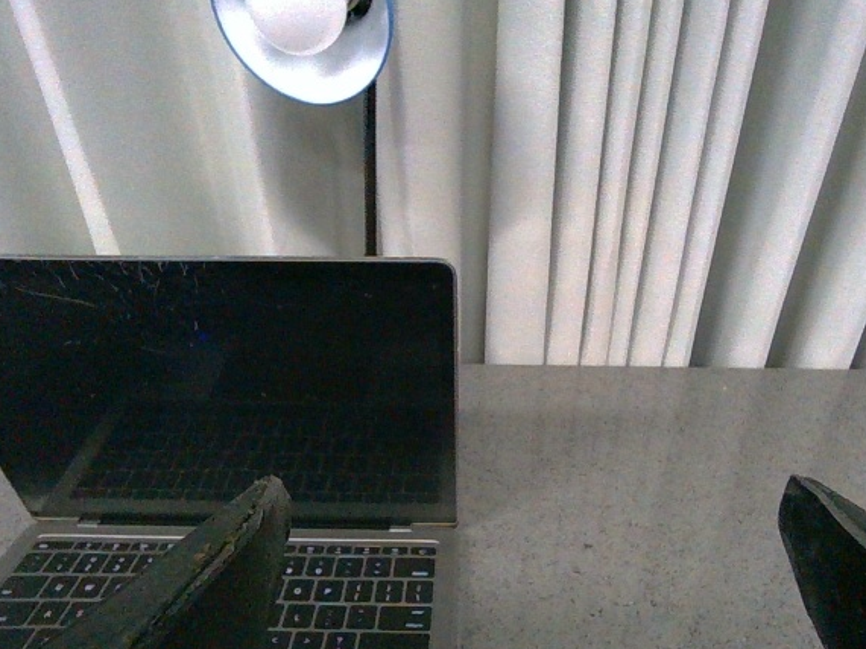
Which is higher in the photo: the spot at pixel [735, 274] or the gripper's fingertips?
the spot at pixel [735, 274]
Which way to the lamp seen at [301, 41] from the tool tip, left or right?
left
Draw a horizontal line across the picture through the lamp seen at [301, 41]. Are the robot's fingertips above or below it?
below
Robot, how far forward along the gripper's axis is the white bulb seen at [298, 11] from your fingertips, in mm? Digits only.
329
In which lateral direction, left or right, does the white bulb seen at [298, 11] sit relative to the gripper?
left
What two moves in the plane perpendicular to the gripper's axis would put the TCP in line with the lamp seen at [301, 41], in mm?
112 left; 55 up
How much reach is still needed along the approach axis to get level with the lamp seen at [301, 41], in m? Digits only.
0.330
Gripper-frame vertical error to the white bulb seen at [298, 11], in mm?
71 up
